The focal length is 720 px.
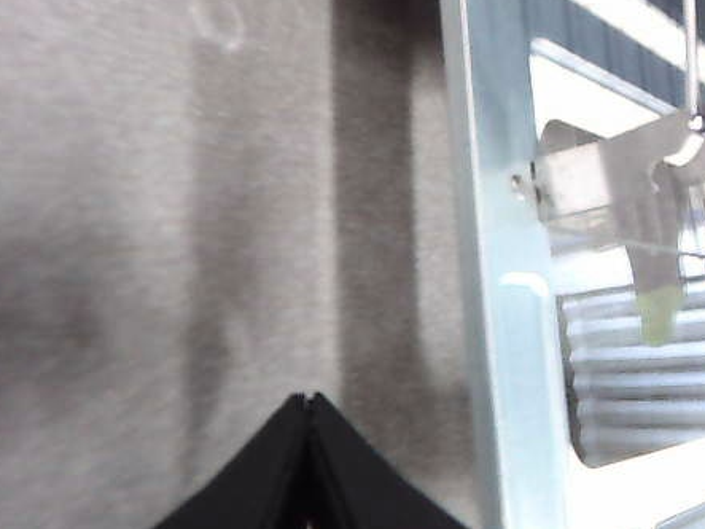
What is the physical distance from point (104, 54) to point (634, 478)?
0.163 metres

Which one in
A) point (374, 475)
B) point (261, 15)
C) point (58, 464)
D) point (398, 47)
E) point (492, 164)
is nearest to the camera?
point (374, 475)

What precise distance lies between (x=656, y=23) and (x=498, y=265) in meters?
0.133

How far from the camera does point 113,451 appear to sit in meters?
0.143

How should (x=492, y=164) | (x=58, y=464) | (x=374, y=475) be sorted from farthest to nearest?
1. (x=492, y=164)
2. (x=58, y=464)
3. (x=374, y=475)

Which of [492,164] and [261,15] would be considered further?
[261,15]

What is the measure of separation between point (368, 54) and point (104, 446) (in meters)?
0.132

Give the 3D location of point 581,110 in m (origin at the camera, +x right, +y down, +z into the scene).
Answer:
(0.060, -0.040, 0.196)

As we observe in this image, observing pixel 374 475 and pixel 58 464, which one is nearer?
pixel 374 475

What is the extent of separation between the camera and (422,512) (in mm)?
88

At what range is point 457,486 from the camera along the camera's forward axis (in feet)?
0.722

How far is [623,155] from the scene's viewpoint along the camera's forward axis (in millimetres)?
164

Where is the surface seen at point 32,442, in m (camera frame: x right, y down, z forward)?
(-0.060, 0.033, 0.132)

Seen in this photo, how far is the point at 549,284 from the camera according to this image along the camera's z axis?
0.166 meters

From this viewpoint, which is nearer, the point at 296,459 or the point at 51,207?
the point at 296,459

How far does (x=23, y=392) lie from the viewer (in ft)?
0.431

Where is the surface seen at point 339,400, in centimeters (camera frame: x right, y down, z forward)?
(-0.3, 3.6, 18.9)

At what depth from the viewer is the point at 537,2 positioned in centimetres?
18.2

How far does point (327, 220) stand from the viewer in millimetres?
193

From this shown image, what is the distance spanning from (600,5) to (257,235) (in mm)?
119

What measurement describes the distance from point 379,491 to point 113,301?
7.8cm

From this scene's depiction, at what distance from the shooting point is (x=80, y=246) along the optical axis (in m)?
0.142

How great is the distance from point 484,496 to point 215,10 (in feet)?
0.413
